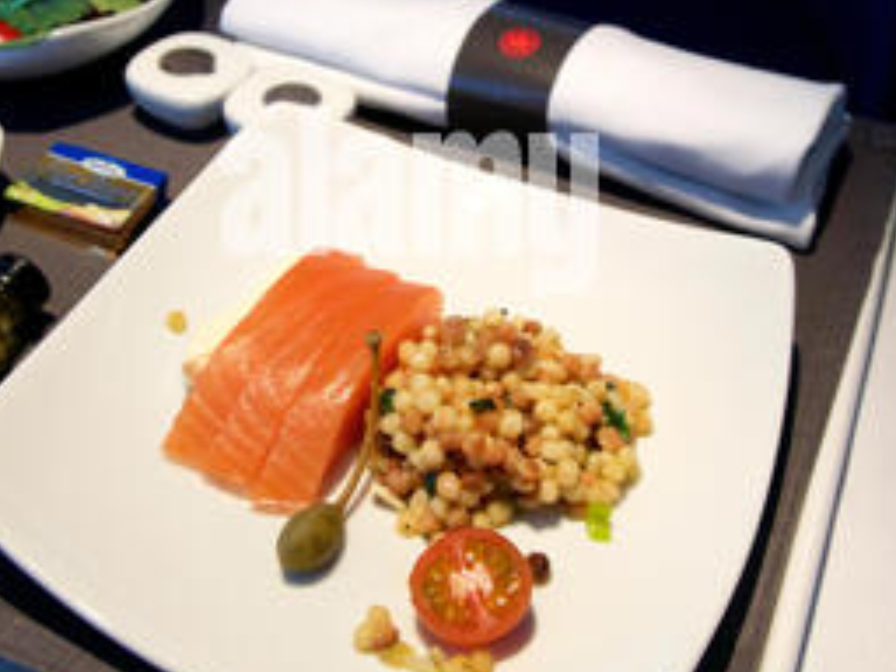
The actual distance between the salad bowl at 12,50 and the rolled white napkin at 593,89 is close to 18.7 centimeters.
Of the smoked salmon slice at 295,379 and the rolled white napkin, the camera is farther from the rolled white napkin.
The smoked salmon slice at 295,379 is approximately 4.2 centimeters in width.
